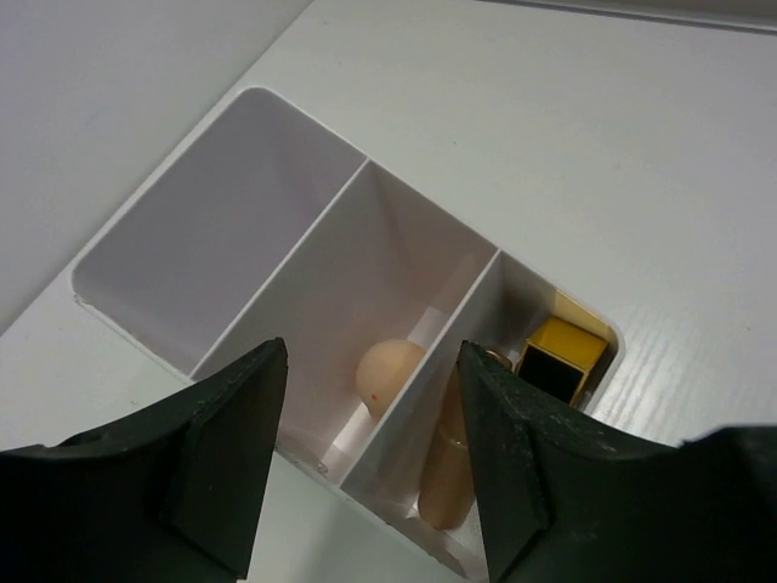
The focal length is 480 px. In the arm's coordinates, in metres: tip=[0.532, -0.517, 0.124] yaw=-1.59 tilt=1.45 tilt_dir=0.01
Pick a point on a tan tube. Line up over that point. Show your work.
Tan tube: pixel (446, 497)
Where the gripper would land: (438, 436)
Offset right in the image ≈ 0.011 m
Offset up in the image ≈ -0.035 m
Image right, in the arm's axes = (cos(yaw), sin(yaw)) = (cos(-1.59), sin(-1.59)) = (-0.019, -1.000)
Image up, in the arm's axes = (-sin(yaw), cos(yaw)) = (1.000, -0.019)
Move = offset right × image right + offset up × image up = 0.011 × (-0.019, -1.000) + (-0.035) × (1.000, -0.019) = (-0.035, -0.010) m
New position = tip + move = (0.532, -0.517) + (-0.035, -0.010) = (0.497, -0.527) m
Distance to move = √((-0.035)² + (-0.010)²) = 0.036 m
Lined up to begin with (within 0.02 m)? 0.036 ≥ 0.02, so no
